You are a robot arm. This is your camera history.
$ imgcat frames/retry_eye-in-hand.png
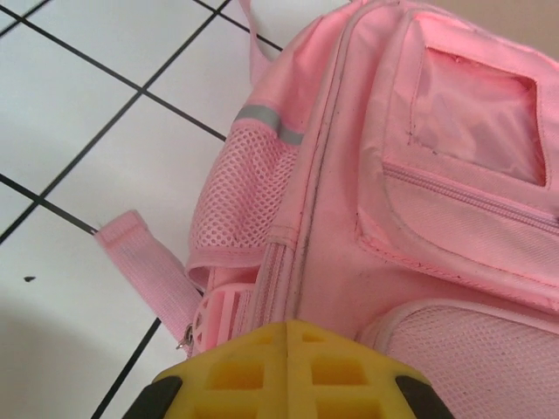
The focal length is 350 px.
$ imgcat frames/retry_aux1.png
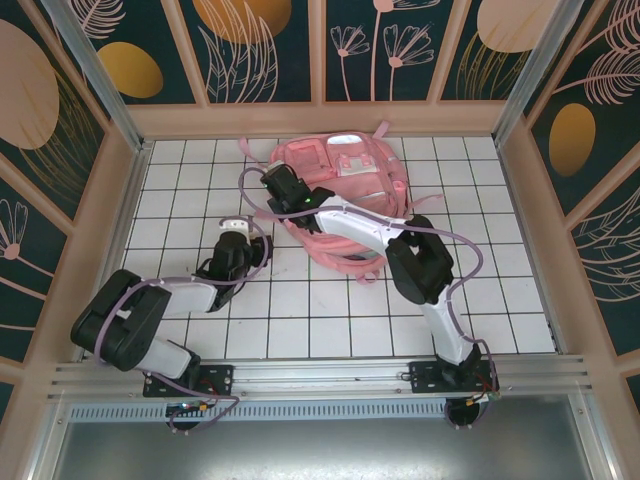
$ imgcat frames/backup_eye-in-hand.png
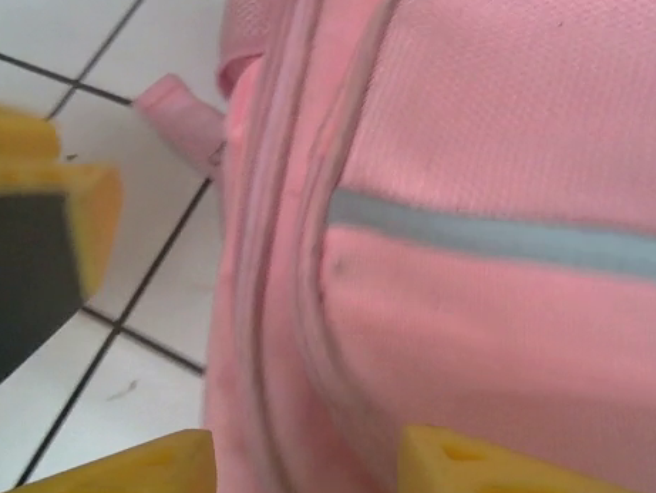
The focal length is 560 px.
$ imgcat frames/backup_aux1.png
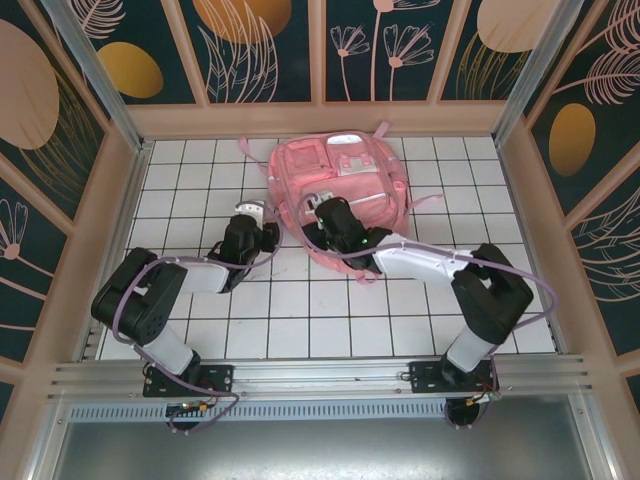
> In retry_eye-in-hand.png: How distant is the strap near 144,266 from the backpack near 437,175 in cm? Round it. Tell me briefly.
16 cm or so.
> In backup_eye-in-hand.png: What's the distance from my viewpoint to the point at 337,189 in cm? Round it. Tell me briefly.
14 cm or so.
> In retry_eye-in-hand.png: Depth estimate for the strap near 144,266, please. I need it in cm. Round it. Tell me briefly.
Looks like 20 cm.
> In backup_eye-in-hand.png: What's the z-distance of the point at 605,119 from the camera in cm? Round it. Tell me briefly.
Around 13 cm.
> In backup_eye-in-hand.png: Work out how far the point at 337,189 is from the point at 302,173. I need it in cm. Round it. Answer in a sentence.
That's roughly 2 cm.
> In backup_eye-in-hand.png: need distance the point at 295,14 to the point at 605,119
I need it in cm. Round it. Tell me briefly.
About 10 cm, straight-line.
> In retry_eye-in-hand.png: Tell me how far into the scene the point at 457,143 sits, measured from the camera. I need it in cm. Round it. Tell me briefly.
Looks like 17 cm.
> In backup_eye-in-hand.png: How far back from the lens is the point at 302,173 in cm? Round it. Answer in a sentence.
I'd say 15 cm.
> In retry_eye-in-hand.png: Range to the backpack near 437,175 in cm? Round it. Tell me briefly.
About 15 cm from the camera.
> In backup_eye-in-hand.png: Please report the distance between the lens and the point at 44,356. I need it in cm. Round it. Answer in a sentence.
It's roughly 23 cm from the lens.
